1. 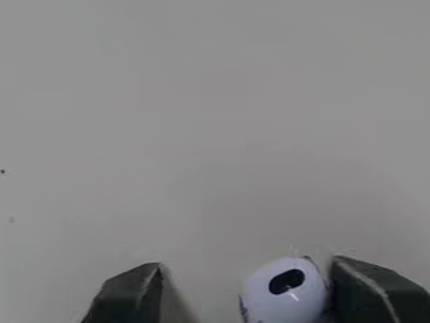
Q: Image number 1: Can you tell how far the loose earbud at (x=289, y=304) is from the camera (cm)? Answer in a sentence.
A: Relative to the camera, the loose earbud at (x=289, y=304) sits at a depth of 9.1 centimeters.
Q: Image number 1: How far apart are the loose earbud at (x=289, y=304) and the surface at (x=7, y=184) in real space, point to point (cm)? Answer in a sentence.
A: The distance from the loose earbud at (x=289, y=304) to the surface at (x=7, y=184) is 6.2 centimeters.
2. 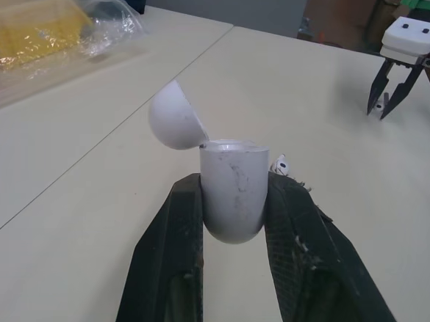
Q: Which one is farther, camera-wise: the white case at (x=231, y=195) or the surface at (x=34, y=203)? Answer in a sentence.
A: Checking the white case at (x=231, y=195) against the surface at (x=34, y=203), the farther from the camera turns out to be the surface at (x=34, y=203).
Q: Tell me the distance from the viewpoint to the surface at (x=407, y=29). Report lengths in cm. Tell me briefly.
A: The surface at (x=407, y=29) sits 31.8 centimeters from the camera.
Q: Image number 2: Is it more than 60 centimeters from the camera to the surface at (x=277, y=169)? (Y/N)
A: N
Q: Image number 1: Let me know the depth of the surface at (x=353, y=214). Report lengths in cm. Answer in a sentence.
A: Measured from the camera, the surface at (x=353, y=214) is 10.5 centimeters away.
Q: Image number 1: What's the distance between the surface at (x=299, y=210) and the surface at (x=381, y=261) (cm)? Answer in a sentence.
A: Measured in 3D, the distance from the surface at (x=299, y=210) to the surface at (x=381, y=261) is 1.8 centimeters.
